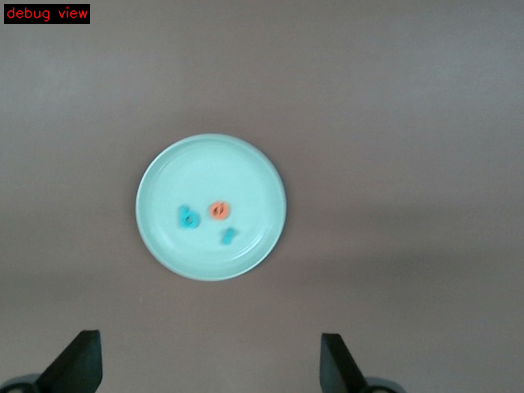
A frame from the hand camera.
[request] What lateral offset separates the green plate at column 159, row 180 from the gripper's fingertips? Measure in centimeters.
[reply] left: 9.2 centimeters
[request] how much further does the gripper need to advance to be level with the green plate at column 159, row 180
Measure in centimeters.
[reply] around 34.8 centimeters
